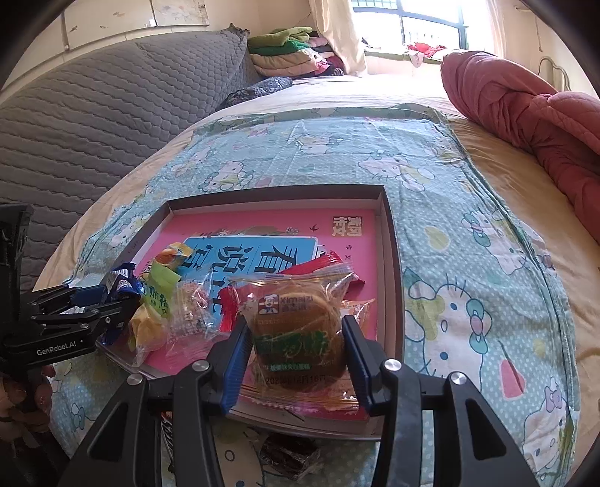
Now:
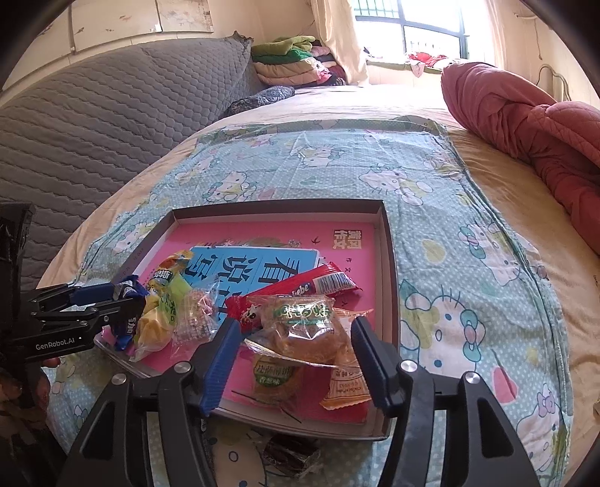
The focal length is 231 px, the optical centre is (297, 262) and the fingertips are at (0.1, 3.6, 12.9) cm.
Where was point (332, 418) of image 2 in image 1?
[335, 416]
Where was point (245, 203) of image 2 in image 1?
[242, 191]
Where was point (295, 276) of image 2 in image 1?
[293, 265]
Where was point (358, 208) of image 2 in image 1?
[358, 194]
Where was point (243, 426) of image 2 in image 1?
[242, 424]
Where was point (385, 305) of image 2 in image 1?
[387, 295]
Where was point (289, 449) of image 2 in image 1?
[287, 449]
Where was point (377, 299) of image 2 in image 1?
[379, 288]
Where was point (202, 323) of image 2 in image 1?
[197, 317]
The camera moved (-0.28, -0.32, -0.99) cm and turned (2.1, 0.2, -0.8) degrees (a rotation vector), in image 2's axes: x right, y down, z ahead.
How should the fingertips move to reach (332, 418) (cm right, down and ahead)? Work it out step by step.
In image 1: (335, 416)
Lens distortion: too large to triangulate
Depth by eye: about 11.6 cm
Right of the camera: about 2.2 cm
Down from the camera: about 9.5 cm
Offset = (right, down, depth) - fingertips = (2.2, 9.5, 11.6) - (0.1, 3.6, 12.9) = (2.1, 5.9, -1.3) cm
Would the fingertips close on that exact spot? no
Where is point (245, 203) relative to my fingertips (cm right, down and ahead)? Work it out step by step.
In image 1: (242, 191)
Lens distortion: small
With the camera's turn undone = (242, 191) rotated by (-2.1, -0.2, 0.8) degrees = (243, 199)
Shift in y = 199 - 203 = -4 px, too small to triangulate
Depth by eye: about 27.9 cm
Right of the camera: about -6.5 cm
Down from the camera: about -7.4 cm
Offset = (right, down, depth) - fingertips = (-6.5, -7.4, 27.9) - (0.1, 3.6, 12.9) = (-6.6, -11.0, 15.0) cm
Would the fingertips close on that exact spot? no
